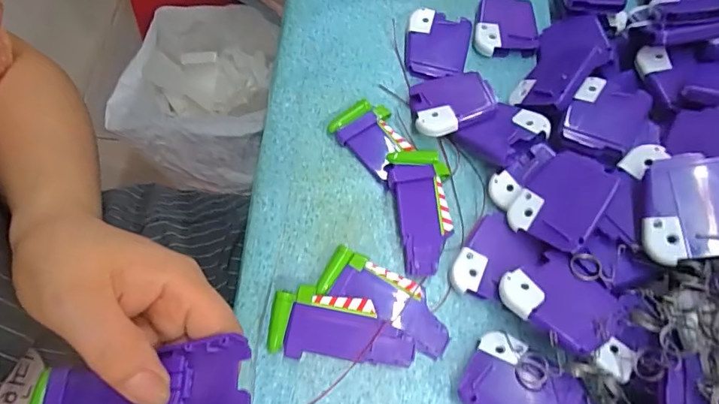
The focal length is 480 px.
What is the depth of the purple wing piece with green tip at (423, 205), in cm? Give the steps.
Edges: (416, 149), (424, 277)
True size ~ 8.8 cm
Size in the image = sqrt((424 - 416)**2 + (277 - 149)**2) = 128 px
Depth = focal length * true size / size in the image = 480 * 8.8 / 128 = 33.0 cm
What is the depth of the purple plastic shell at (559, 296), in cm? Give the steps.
Edges: (507, 272), (599, 346)
True size ~ 7.1 cm
Size in the image = sqrt((599 - 507)**2 + (346 - 272)**2) = 118 px
Depth = focal length * true size / size in the image = 480 * 7.1 / 118 = 28.9 cm
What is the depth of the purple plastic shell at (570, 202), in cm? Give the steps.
Edges: (588, 157), (540, 240)
True size ~ 6.2 cm
Size in the image = sqrt((588 - 540)**2 + (240 - 157)**2) = 96 px
Depth = focal length * true size / size in the image = 480 * 6.2 / 96 = 31.0 cm
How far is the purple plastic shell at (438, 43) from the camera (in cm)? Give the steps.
Edges: (430, 9), (430, 78)
True size ~ 5.7 cm
Size in the image = 78 - 9 = 69 px
Depth = focal length * true size / size in the image = 480 * 5.7 / 69 = 39.7 cm
